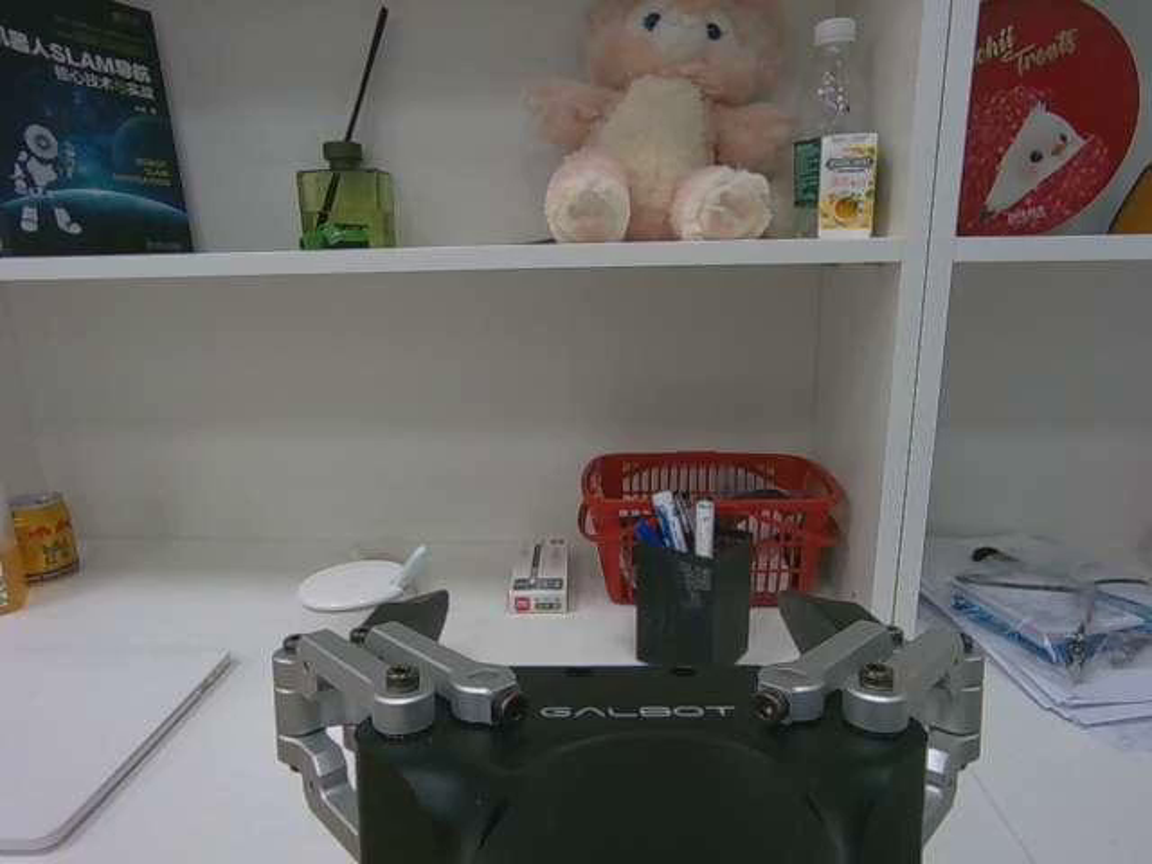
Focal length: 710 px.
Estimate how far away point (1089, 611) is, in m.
0.596
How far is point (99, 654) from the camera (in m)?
0.617
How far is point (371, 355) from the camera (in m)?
0.832
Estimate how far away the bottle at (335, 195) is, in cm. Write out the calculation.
True size ≈ 10.0 cm
Edge pixels: (300, 198), (393, 192)
Size in the image = √((393 - 300)² + (198 - 192)²) = 93 px
Distance = focal length × true size / size in the image = 710 × 10.0 / 93 = 76.3 cm
